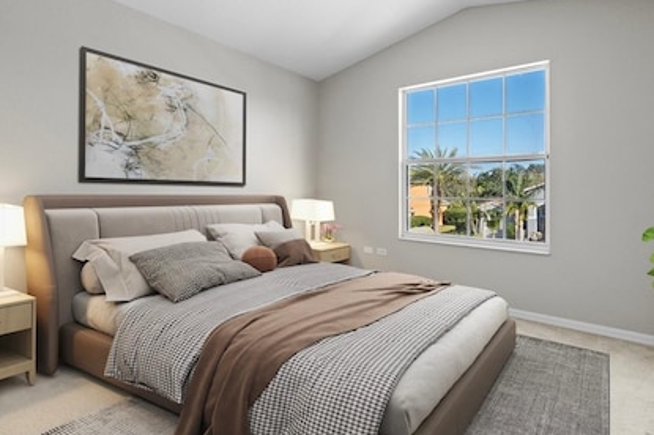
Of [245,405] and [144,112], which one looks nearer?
[245,405]

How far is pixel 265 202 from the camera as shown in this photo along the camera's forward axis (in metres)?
4.76

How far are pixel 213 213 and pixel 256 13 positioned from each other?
71.8 inches

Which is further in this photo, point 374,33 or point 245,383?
point 374,33

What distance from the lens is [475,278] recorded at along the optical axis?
4.57 meters

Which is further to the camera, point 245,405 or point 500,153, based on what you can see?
point 500,153

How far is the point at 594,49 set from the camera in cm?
384

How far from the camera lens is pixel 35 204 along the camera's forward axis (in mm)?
2783

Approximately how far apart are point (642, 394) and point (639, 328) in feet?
3.78

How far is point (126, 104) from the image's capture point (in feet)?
11.2

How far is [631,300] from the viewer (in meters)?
3.83

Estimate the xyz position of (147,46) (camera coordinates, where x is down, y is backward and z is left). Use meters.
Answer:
(-1.42, -3.54, 1.49)

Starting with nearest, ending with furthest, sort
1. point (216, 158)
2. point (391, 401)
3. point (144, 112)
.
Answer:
point (391, 401)
point (144, 112)
point (216, 158)

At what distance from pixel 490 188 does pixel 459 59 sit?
1336 millimetres

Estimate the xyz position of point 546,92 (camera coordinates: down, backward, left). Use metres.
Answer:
(-1.15, -4.14, -1.98)

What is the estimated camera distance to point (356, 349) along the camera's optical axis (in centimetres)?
201

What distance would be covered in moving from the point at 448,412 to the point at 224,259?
5.83 feet

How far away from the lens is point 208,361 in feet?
6.79

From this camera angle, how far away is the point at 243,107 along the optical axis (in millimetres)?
4490

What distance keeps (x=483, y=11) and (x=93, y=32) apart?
139 inches

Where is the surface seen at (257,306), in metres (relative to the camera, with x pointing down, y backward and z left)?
(0.50, -2.54, 0.40)

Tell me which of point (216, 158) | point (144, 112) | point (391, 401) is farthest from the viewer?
point (216, 158)

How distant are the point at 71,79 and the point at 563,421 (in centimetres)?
373
